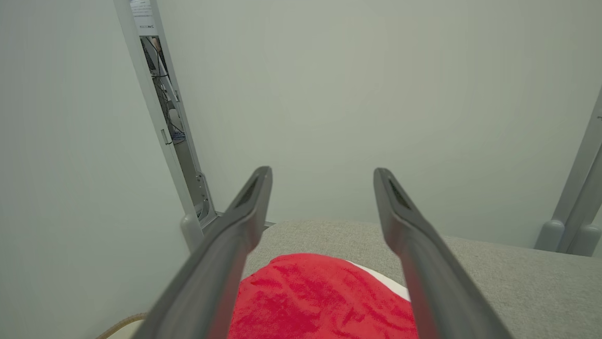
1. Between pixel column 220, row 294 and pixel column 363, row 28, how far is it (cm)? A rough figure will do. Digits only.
56
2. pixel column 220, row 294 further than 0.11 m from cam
no
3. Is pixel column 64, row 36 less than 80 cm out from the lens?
yes
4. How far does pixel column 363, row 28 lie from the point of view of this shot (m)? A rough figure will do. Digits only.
0.50
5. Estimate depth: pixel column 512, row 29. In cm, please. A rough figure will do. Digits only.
40
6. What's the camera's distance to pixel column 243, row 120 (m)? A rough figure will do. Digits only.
0.72
